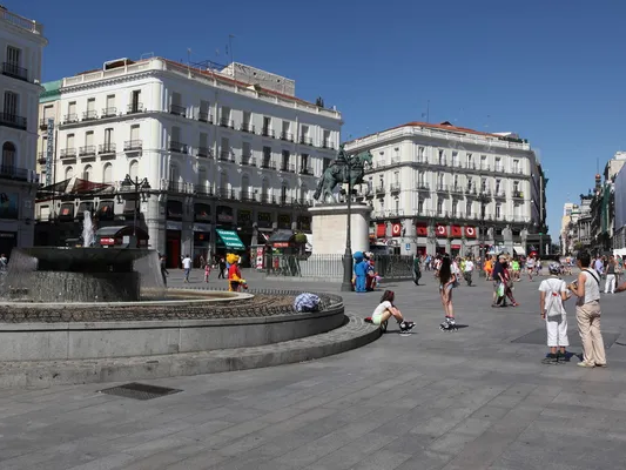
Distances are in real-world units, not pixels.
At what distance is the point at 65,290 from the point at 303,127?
55.7 meters

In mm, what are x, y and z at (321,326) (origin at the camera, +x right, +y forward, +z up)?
(145, 10961, -1610)

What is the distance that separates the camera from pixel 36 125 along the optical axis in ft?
146

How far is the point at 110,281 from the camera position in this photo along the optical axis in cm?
1174

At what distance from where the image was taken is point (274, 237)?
47.1 metres

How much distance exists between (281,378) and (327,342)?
2.16 m

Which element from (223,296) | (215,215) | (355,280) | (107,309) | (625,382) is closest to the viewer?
(625,382)

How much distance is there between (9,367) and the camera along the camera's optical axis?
7.12m

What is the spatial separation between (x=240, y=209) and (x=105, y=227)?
13.3 m

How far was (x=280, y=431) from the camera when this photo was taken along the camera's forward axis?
5.46 metres

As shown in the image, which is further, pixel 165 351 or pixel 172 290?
pixel 172 290

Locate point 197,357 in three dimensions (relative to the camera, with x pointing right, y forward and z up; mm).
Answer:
(-1508, 8119, -1608)

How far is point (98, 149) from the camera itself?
182ft

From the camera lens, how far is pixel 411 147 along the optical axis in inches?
3004

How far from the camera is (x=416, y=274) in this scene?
31.8 m

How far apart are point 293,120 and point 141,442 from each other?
200ft

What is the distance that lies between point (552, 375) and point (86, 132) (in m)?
54.9

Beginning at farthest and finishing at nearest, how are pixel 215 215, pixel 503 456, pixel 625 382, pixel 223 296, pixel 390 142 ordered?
pixel 390 142
pixel 215 215
pixel 223 296
pixel 625 382
pixel 503 456

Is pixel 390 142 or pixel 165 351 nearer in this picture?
pixel 165 351

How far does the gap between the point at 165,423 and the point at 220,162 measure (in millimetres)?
53478

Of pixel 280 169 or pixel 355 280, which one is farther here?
pixel 280 169

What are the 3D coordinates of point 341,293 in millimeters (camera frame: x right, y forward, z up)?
(1093, 24015, -2253)

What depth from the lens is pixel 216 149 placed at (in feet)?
189
